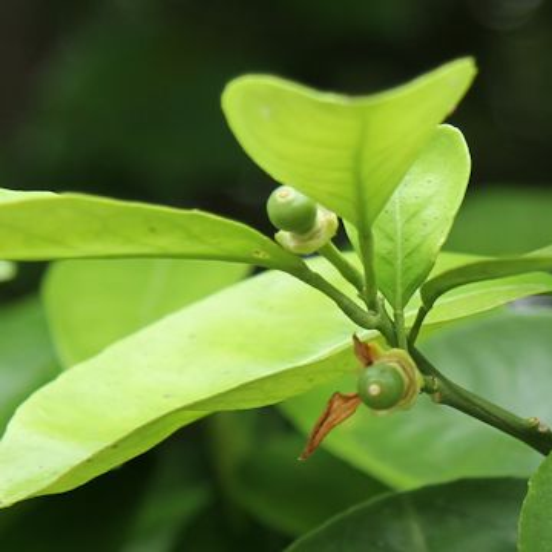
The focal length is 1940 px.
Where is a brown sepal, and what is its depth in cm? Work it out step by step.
Position in the image: (330, 419)
Endpoints: (299, 459), (353, 393)
Size in the image = sqrt((353 - 299)^2 + (459 - 393)^2) = 85 px
Actual size ≈ 1.5 cm
Depth = focal length * actual size / size in the image = 1940 * 1.5 / 85 = 34.2 cm
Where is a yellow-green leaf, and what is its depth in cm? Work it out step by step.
Position in the image: (342, 135)
Endpoints: (241, 141), (456, 105)
Size in the image = sqrt((456 - 241)^2 + (141 - 105)^2) = 218 px
Actual size ≈ 3.4 cm
Depth = focal length * actual size / size in the image = 1940 * 3.4 / 218 = 30.3 cm
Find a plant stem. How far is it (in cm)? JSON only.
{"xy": [485, 408], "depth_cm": 35.2}
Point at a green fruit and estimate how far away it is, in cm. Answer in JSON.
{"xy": [292, 210], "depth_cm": 32.5}
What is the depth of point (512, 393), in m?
0.475
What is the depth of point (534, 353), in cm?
48.5
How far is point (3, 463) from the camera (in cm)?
33.3
